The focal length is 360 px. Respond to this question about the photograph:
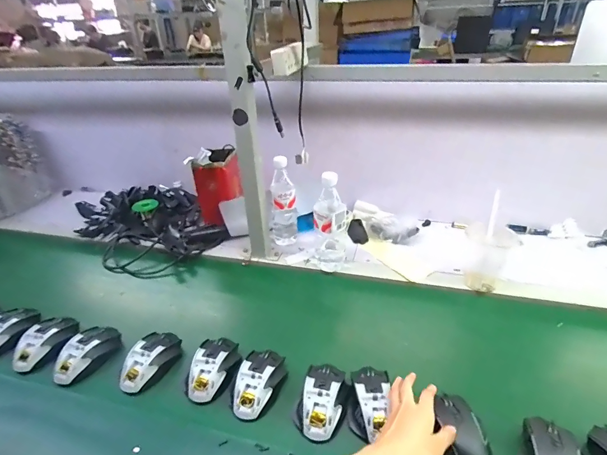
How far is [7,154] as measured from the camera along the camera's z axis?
3.647ft

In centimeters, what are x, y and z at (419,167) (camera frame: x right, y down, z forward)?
(30.4, -15.7, 94.9)

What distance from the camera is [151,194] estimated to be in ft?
3.710

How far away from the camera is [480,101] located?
846mm

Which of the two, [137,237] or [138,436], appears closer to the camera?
[138,436]

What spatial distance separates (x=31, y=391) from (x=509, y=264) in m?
0.968

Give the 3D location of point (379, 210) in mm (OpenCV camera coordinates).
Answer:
(212, -46, 1008)

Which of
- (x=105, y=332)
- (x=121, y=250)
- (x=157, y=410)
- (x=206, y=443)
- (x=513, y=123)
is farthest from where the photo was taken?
(x=121, y=250)

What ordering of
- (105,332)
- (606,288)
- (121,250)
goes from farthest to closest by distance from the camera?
1. (121,250)
2. (606,288)
3. (105,332)

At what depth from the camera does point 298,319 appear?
79.6 cm

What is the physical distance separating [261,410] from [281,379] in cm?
5.5

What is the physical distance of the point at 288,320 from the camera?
789mm

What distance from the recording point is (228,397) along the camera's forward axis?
568mm

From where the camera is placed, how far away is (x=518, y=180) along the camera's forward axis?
88.9 centimetres

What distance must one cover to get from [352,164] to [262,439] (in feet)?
2.185

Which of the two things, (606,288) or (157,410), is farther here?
(606,288)

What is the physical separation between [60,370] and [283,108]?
645mm

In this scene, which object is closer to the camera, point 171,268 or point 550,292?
point 550,292

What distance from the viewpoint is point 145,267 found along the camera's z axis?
35.32 inches

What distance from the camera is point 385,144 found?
92.9 cm

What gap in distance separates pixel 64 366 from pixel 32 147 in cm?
94.7

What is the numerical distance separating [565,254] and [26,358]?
115.0 cm

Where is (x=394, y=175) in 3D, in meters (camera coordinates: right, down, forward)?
(0.243, -0.140, 0.963)
